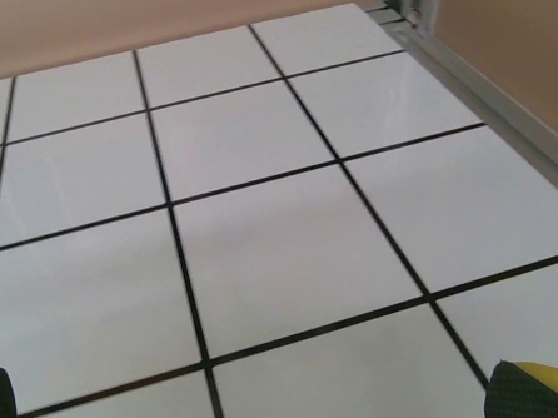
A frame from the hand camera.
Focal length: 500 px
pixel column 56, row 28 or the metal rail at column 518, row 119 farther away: Pixel column 56, row 28.
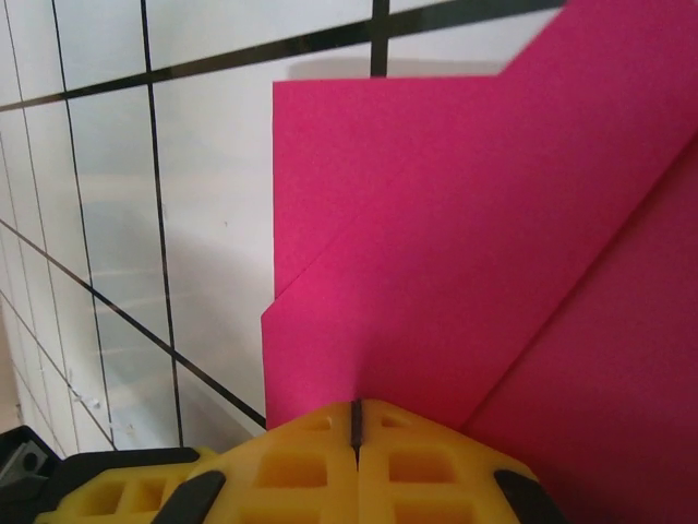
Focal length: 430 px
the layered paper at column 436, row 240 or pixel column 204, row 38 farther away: Pixel column 204, row 38.
